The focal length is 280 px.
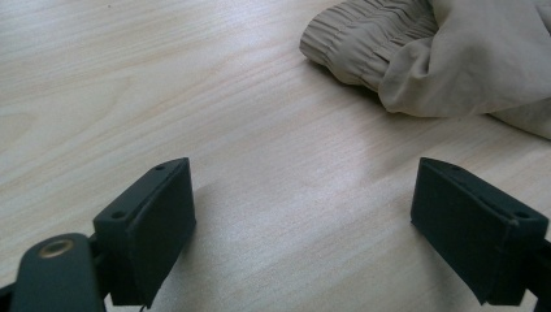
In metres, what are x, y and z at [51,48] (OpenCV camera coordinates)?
(-0.120, -0.058, 0.150)

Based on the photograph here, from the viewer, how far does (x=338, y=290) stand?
0.312 ft

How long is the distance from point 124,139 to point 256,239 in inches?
2.88

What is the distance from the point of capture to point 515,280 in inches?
2.50

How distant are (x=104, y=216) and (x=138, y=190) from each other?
0.038 ft

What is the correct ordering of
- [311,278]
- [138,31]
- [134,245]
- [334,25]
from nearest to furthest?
1. [134,245]
2. [311,278]
3. [334,25]
4. [138,31]

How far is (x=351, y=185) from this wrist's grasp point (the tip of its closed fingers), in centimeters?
2.1

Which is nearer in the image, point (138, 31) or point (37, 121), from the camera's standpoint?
point (37, 121)

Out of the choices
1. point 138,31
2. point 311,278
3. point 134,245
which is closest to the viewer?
point 134,245

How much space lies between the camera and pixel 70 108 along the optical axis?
0.429 ft

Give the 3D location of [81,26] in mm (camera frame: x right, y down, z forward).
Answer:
(-111, -74, 159)

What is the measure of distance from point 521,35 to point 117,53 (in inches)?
7.02

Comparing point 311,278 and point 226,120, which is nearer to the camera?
point 311,278

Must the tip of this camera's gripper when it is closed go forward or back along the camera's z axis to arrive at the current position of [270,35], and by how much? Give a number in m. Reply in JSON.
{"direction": "forward", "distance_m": 0.043}

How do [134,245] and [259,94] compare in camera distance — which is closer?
[134,245]

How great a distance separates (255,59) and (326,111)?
4.8 centimetres

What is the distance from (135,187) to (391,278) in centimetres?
8.7

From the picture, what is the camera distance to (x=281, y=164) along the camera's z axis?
118mm

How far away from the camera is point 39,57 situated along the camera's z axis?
0.15 metres

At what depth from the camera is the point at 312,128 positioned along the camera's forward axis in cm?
12.7

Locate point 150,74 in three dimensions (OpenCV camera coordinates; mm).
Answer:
(-63, -41, 141)

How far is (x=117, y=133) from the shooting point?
125 mm

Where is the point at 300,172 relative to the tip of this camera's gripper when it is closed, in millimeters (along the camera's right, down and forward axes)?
(1, -1, 3)

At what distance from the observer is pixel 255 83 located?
0.14m

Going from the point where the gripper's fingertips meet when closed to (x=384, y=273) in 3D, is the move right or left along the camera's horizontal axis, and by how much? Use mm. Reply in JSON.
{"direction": "right", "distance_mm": 28}

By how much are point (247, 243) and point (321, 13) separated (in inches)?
4.06

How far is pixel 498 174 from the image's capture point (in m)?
0.12
